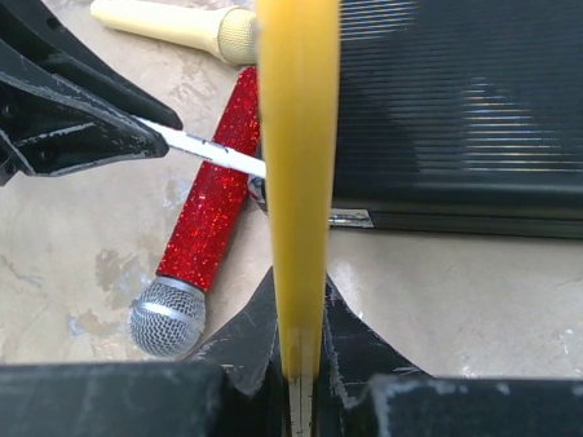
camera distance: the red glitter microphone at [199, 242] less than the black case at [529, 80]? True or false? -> False
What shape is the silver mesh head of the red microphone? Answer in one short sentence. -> The mesh head is rounded, roughly like a ball.
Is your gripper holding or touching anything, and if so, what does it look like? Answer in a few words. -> A thin white stick-like piece
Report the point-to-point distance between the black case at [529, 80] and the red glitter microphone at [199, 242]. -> 9.1 inches
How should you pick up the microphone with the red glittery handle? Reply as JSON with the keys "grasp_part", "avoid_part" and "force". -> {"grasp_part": "the handle", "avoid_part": "the mesh head", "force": "gentle but firm"}
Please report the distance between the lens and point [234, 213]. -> 14.6 inches
